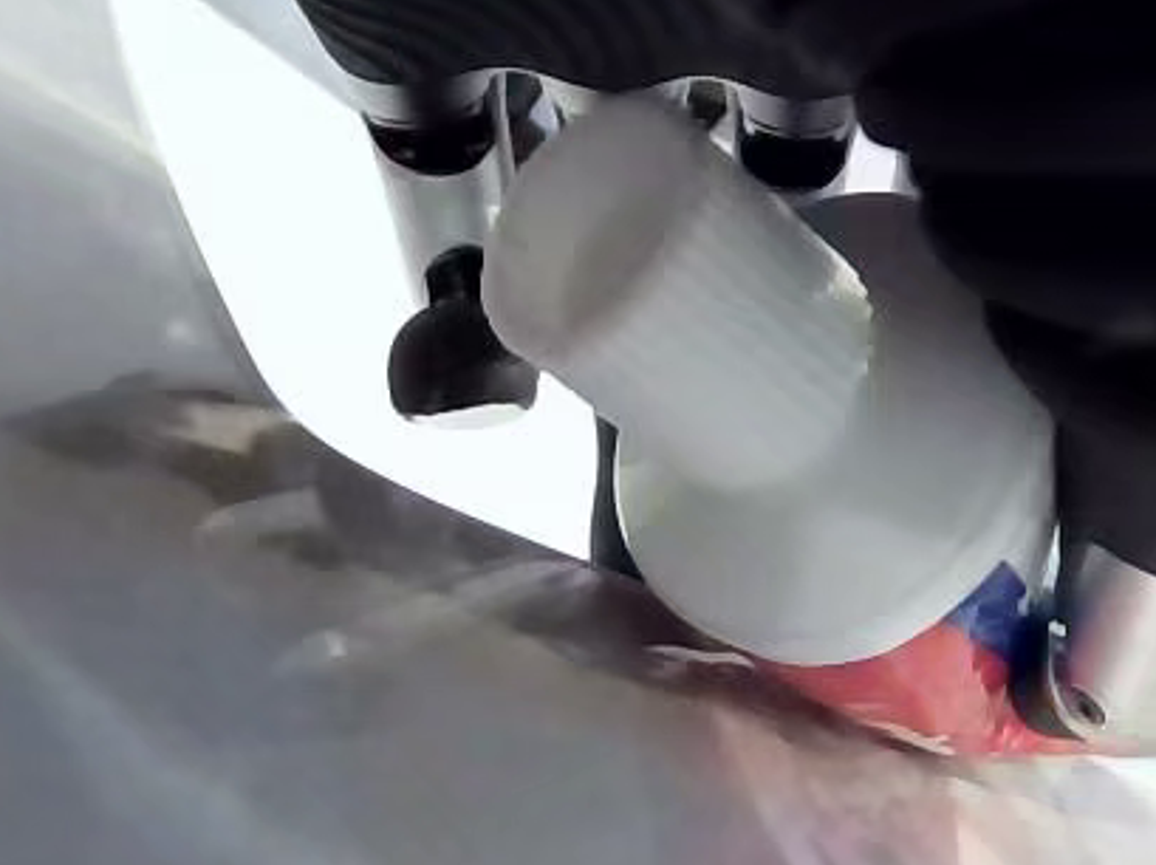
Set the gripper width for the white ribbed cap near column 648, row 272: how wide is it? Answer in a sentence.
Answer: In reality, the white ribbed cap near column 648, row 272 is 1.6 cm wide.
How long is the white ribbed cap near column 648, row 272 physically? Answer in a sentence.
Answer: The object referred to as the white ribbed cap near column 648, row 272 is roughly 2.5 cm long.
Checking: how far is the white ribbed cap near column 648, row 272 from my camera right now? Answer in a sentence.
Answer: The white ribbed cap near column 648, row 272 is at a depth of 4.7 cm.
